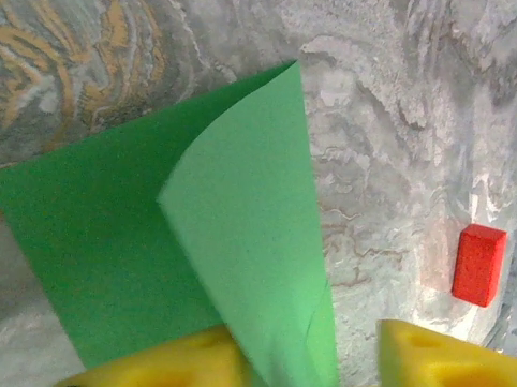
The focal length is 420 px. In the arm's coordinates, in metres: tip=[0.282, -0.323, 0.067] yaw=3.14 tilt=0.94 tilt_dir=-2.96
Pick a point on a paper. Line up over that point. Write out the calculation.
Paper: at (122, 286)
Where the gripper would land: (169, 274)
Gap right in the image ≈ -0.020 m
Gap up in the image ≈ 0.009 m (as if seen from straight overhead; perspective puts the point's pixel below the landing spot)
Image right, in the arm's axes = (cos(yaw), sin(yaw)) = (cos(3.14), sin(3.14)) = (-1.000, 0.002)
Image up, in the arm's axes = (-sin(yaw), cos(yaw)) = (-0.002, -1.000)
Move = gap right × image right + gap up × image up = -0.020 × (-1.000, 0.002) + 0.009 × (-0.002, -1.000) = (0.020, -0.009) m
Target = tip + move = (0.282, -0.323) + (0.020, -0.009) = (0.302, -0.332) m
Distance to move = √(0.020² + (-0.009)²) = 0.022 m
Lined up already (within 0.02 m)? 0.022 ≥ 0.02, so no
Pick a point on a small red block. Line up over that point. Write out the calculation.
Small red block: at (483, 243)
Where the gripper would land: (169, 274)
Gap right in the image ≈ 0.268 m
Gap up in the image ≈ -0.084 m (as if seen from straight overhead; perspective puts the point's pixel above the landing spot)
Image right, in the arm's axes = (cos(yaw), sin(yaw)) = (cos(3.14), sin(3.14)) = (-1.000, 0.002)
Image up, in the arm's axes = (-sin(yaw), cos(yaw)) = (-0.002, -1.000)
Move = gap right × image right + gap up × image up = 0.268 × (-1.000, 0.002) + (-0.084) × (-0.002, -1.000) = (-0.268, 0.085) m
Target = tip + move = (0.282, -0.323) + (-0.268, 0.085) = (0.014, -0.238) m
Distance to move = √((-0.268)² + 0.085²) = 0.281 m
Lined up already (within 0.02 m)? 0.281 ≥ 0.02, so no
